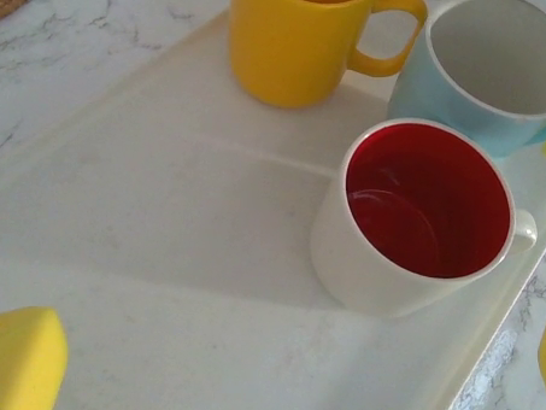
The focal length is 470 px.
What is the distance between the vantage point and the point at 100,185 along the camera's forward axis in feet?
0.919

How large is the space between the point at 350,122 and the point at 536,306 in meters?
0.168

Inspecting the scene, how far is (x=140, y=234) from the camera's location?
0.272 metres

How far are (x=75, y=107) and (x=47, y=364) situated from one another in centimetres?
23.7

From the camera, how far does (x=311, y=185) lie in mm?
298

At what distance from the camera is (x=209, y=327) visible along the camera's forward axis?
10.08 inches

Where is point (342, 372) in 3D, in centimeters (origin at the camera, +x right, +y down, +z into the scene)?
(3.8, 9.0, 25.5)

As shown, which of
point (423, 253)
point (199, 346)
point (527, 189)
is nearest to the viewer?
point (199, 346)

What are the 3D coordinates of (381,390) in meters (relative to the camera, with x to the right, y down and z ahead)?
(0.058, 0.099, 0.253)

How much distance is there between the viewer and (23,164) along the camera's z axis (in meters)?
0.278

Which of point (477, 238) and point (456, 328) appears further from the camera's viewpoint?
point (456, 328)

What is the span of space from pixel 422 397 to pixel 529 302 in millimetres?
97

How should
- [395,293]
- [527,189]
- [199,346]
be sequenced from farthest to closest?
[527,189] > [199,346] > [395,293]

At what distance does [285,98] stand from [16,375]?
0.244 metres

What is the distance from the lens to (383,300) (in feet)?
0.759

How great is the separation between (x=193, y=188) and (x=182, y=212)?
0.055 feet

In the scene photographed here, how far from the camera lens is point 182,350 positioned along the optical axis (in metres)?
0.250

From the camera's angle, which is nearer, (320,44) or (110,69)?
(320,44)

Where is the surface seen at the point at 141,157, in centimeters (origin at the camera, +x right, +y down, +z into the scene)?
(-8.0, -2.9, 29.0)

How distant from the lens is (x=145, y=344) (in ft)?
0.817

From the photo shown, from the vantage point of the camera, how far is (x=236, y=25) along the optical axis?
27.4 cm

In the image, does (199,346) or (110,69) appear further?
(110,69)

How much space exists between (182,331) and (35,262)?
3.42 inches
